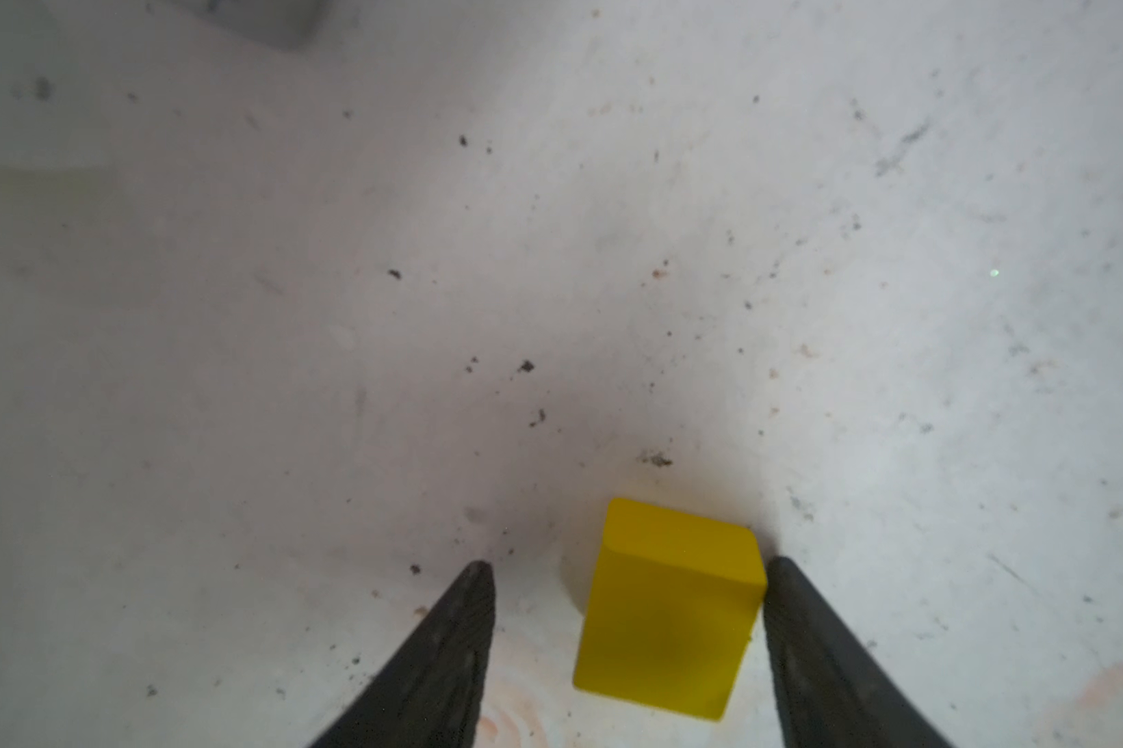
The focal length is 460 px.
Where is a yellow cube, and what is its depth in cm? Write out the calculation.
Position in the image: (677, 593)
Edges: (591, 591), (752, 630)
Size in the image = √((752 - 591)² + (630 - 591)²) = 166 px
Real size ≈ 3.0 cm
Distance = focal length · real size / size in the image = 460 · 3.0 / 166 = 8.3 cm
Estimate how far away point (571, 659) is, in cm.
10.4
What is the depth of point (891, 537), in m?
0.09
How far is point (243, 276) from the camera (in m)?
0.09
